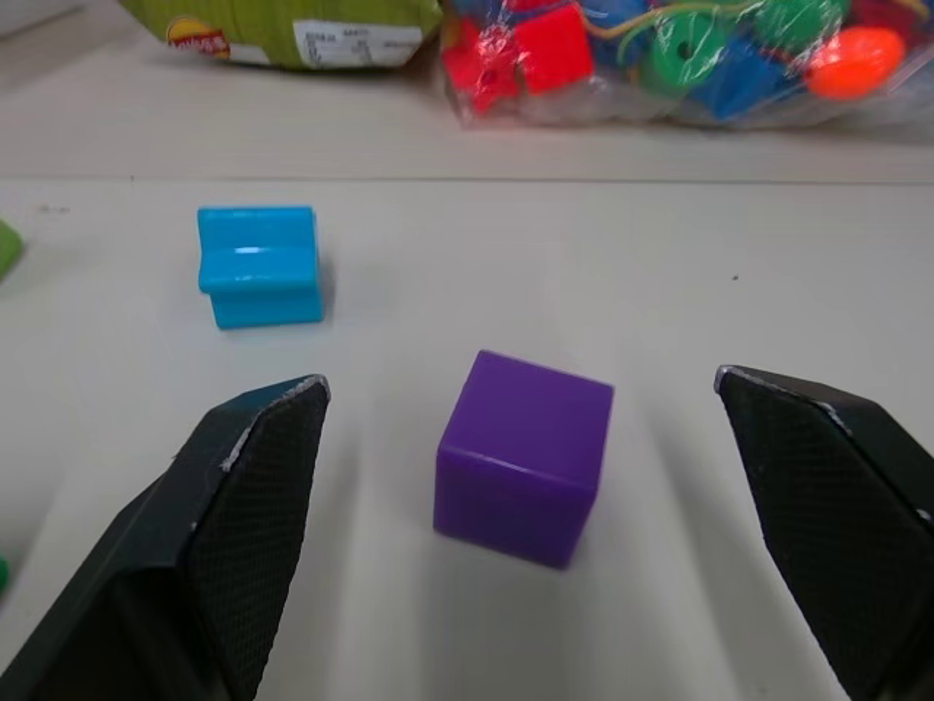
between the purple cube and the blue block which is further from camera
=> blue block
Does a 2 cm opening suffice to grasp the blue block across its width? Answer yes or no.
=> no
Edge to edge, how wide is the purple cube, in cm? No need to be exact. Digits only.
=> 3
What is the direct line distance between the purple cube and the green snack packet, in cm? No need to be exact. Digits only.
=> 27
